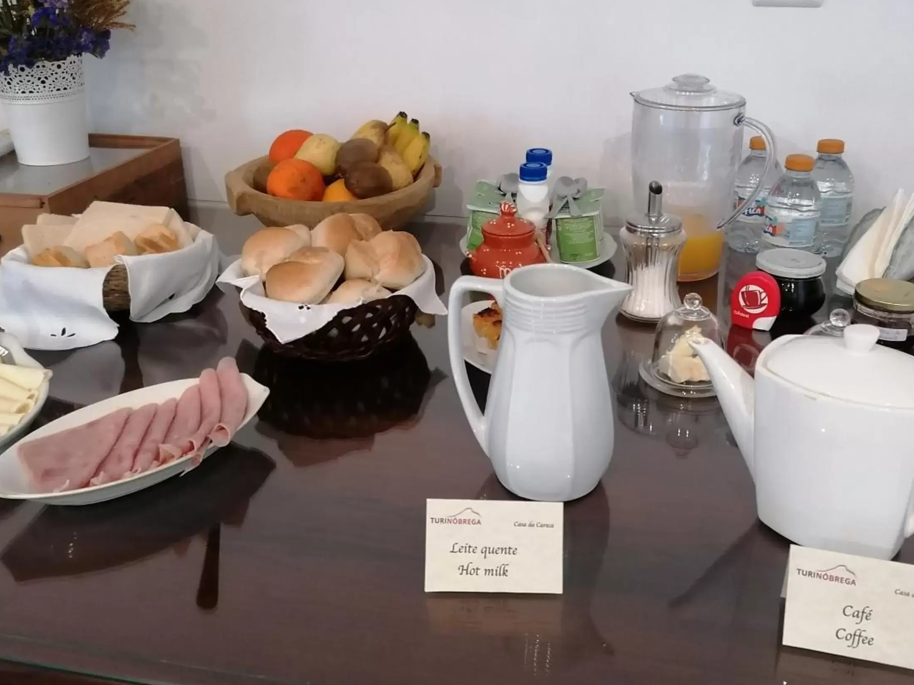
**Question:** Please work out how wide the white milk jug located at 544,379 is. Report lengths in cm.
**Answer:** 12.0

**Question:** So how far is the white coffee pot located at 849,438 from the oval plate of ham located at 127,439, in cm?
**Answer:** 58.6

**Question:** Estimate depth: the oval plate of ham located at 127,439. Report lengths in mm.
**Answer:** 1019

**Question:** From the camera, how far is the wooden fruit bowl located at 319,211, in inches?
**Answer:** 56.1

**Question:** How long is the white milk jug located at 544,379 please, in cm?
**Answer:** 18.8

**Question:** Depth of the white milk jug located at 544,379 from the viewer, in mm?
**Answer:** 944

